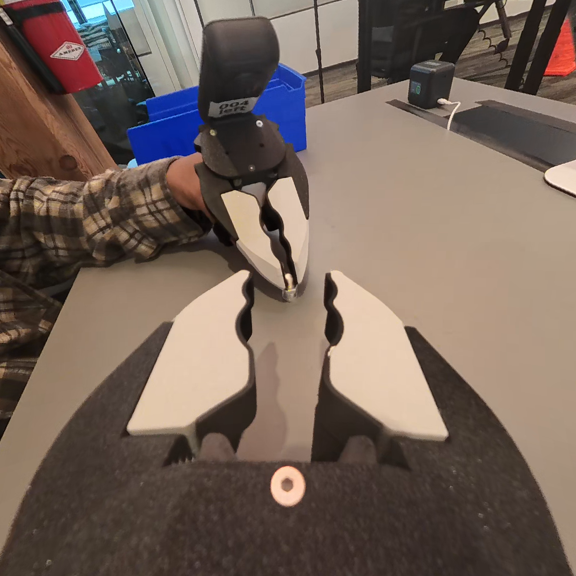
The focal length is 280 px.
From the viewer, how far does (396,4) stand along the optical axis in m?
1.818

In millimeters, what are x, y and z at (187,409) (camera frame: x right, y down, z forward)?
(-24, 29, 65)

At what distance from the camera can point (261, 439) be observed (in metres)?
0.180

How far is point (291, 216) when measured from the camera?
241 millimetres

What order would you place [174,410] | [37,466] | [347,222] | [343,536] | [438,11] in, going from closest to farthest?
[343,536] → [174,410] → [37,466] → [347,222] → [438,11]

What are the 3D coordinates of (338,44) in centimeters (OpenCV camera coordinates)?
(74.3, -357.7, 418.9)

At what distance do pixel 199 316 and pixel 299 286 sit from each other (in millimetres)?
182

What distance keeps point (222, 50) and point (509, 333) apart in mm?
261

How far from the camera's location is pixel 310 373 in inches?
8.14

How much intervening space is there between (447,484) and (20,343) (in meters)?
0.412

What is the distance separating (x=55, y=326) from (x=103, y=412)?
0.315 metres

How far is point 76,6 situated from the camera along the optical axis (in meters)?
3.386

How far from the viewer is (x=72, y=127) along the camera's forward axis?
0.665 meters

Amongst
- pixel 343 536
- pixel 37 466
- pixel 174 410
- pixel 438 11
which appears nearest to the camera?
pixel 343 536

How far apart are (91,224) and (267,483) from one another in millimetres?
381

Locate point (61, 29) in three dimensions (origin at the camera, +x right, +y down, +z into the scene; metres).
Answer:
(-0.443, -0.502, 0.560)

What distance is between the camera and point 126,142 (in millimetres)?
2072

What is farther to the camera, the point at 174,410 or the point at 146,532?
the point at 174,410

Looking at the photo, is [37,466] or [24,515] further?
[37,466]

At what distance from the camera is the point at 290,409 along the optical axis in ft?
0.625

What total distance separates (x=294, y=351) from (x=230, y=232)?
0.362ft

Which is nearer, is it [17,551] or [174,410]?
[17,551]

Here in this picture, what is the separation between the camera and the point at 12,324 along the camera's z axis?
0.321 metres
